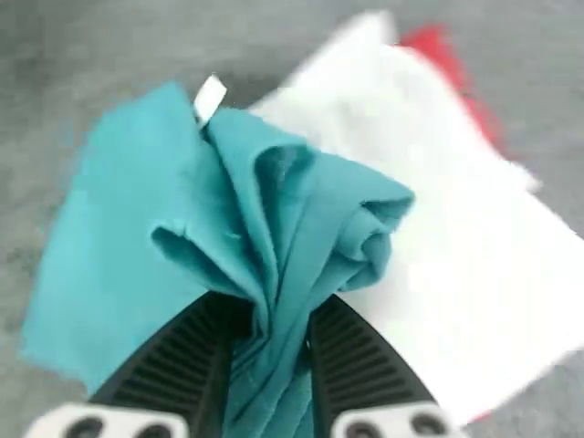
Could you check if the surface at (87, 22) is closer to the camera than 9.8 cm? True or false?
false
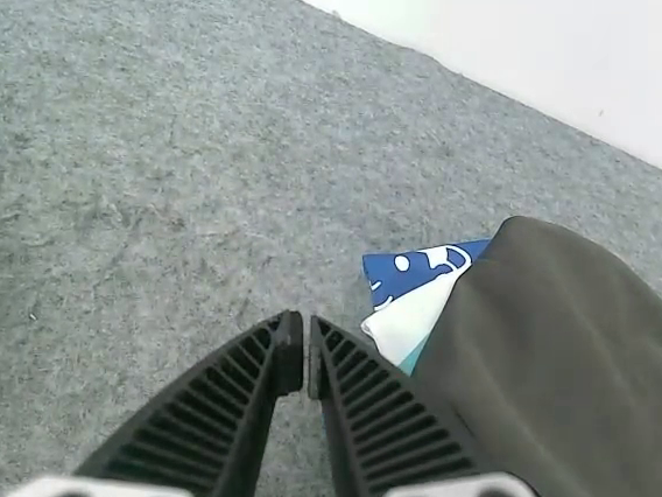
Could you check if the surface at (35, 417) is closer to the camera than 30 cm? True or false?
true
